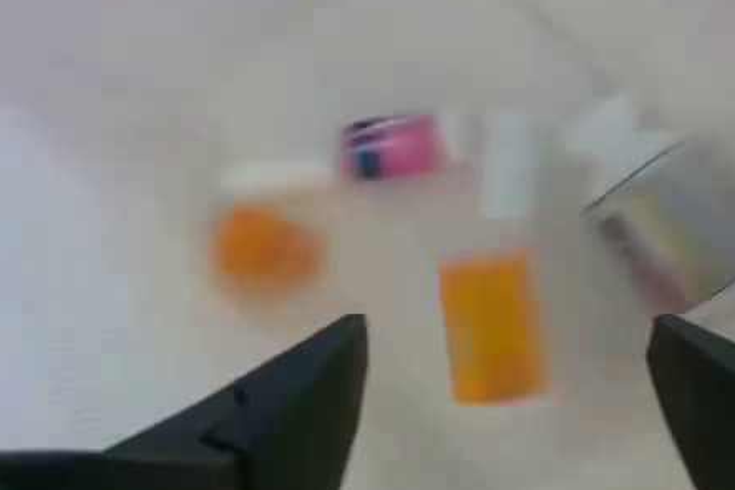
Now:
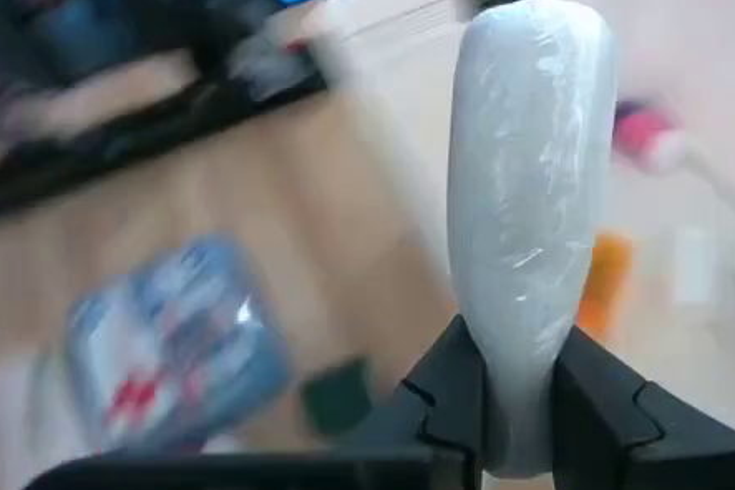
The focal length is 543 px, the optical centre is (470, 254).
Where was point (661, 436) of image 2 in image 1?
on the gripper
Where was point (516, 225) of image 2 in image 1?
moved
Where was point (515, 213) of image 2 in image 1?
moved
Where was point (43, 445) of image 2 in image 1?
out of view
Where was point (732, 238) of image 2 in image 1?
[566, 109]
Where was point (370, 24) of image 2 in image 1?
out of view
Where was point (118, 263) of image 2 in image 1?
out of view
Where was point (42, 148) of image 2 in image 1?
out of view
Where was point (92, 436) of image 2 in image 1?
out of view
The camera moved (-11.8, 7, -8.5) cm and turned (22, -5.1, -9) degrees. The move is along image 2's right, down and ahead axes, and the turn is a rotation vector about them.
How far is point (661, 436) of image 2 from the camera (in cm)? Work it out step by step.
In image 1: it moves with the camera, so can't triangulate
Depth ≈ 6.1 cm
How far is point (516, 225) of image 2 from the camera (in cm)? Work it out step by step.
In image 1: it moved, so can't triangulate
Depth ≈ 8.2 cm
